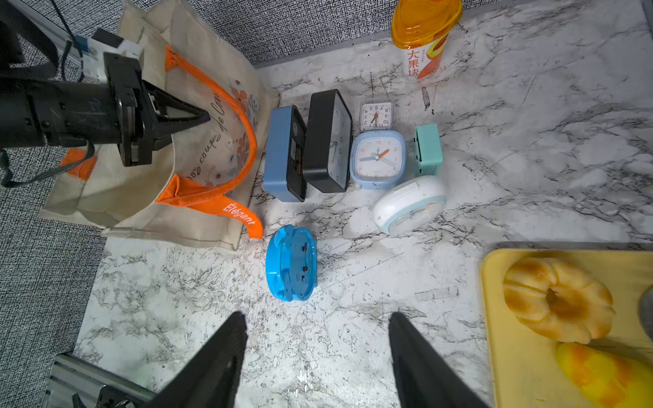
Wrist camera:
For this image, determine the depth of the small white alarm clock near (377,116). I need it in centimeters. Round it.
approximately 42 cm

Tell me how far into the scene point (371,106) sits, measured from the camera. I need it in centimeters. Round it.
approximately 43 cm

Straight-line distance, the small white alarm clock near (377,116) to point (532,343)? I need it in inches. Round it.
approximately 15 in

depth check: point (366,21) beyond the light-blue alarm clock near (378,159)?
yes

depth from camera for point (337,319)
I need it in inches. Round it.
approximately 15 in

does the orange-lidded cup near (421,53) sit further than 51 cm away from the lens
no

